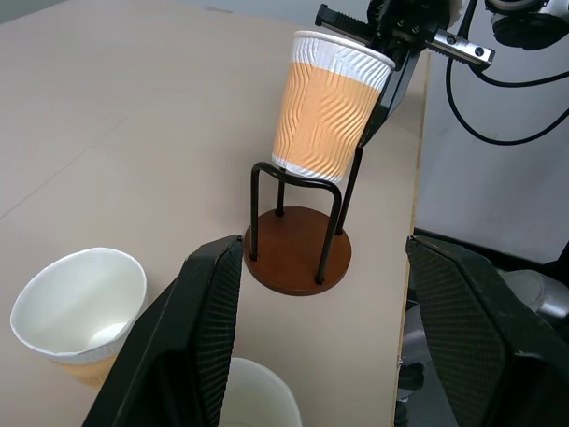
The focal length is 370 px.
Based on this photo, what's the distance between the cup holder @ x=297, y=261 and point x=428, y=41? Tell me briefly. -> Roughly 0.211 meters in a straight line.
